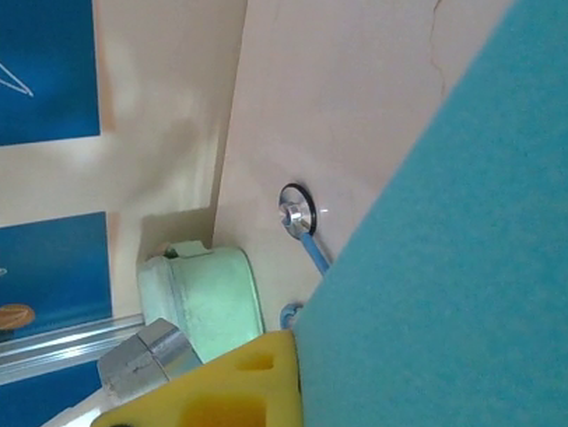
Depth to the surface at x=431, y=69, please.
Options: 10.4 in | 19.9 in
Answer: 10.4 in
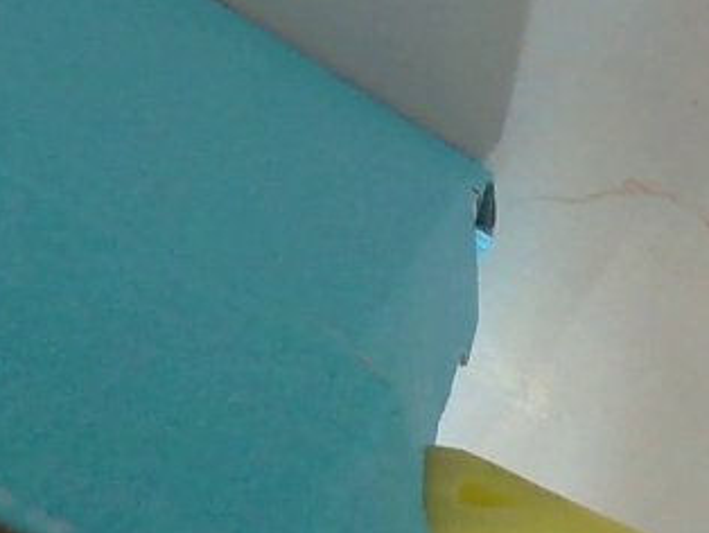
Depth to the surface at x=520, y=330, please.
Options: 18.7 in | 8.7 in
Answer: 8.7 in
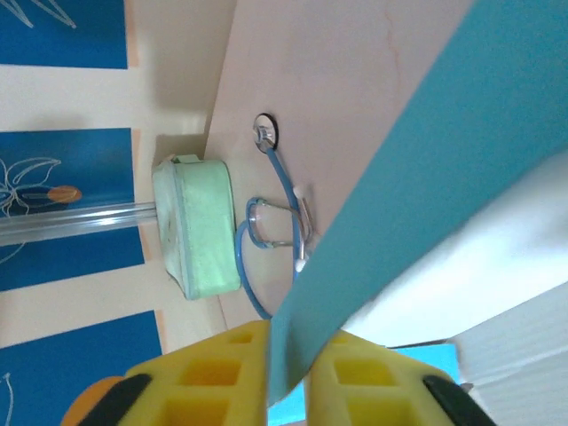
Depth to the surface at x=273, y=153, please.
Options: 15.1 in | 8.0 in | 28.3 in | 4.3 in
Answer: 15.1 in
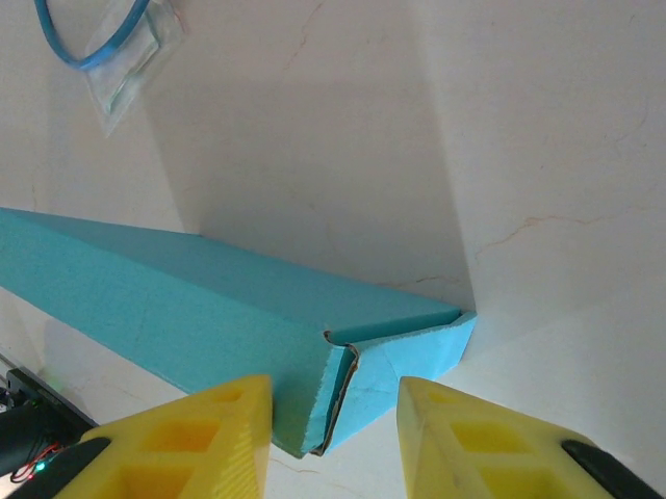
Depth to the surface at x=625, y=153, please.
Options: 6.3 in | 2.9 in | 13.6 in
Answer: 6.3 in
